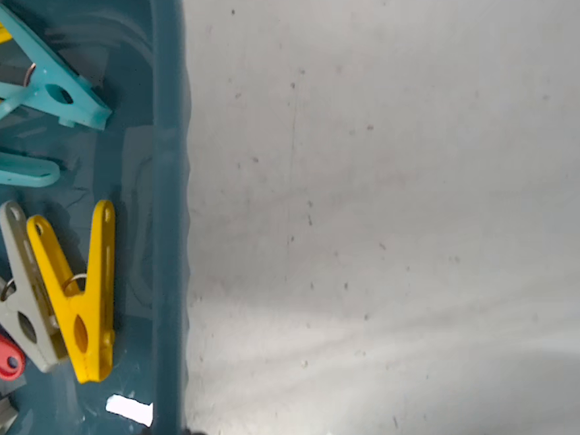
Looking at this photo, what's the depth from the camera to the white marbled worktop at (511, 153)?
Roughly 18.1 centimeters
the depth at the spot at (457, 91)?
Roughly 17.8 centimeters
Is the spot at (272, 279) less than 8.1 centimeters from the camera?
No
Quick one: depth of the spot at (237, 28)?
Roughly 16.6 centimeters
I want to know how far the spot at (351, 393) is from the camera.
Roughly 17.4 centimeters
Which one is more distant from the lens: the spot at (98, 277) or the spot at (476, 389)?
The spot at (476, 389)
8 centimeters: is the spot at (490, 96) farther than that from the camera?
Yes
